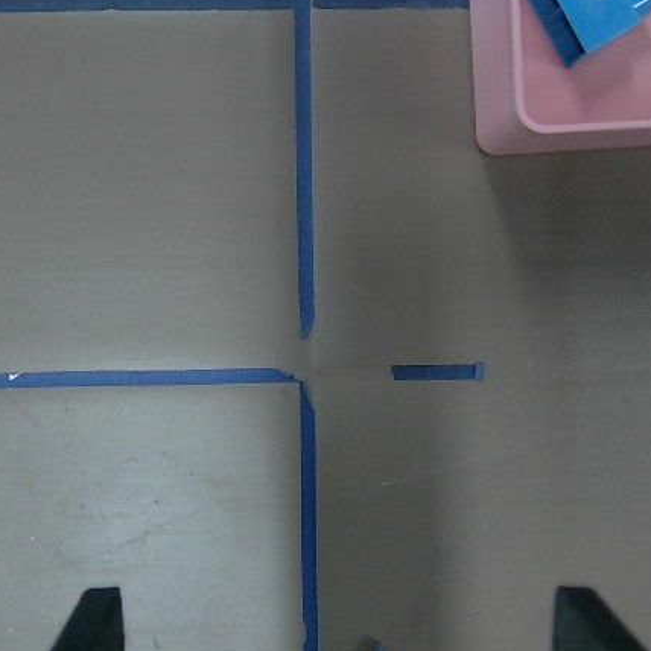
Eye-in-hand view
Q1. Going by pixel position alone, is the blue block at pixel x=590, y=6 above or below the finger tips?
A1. In the photo, the blue block at pixel x=590, y=6 is above the finger tips.

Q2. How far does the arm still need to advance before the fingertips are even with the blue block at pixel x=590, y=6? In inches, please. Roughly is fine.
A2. The blue block at pixel x=590, y=6: 11 in.

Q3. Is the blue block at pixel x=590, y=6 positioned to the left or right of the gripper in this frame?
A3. Right, as far as I can tell.

